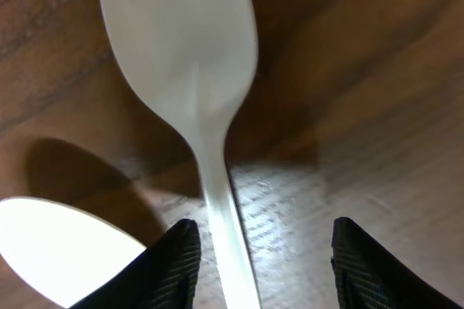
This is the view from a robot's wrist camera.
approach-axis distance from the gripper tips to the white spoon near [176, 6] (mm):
19
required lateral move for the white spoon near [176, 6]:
left
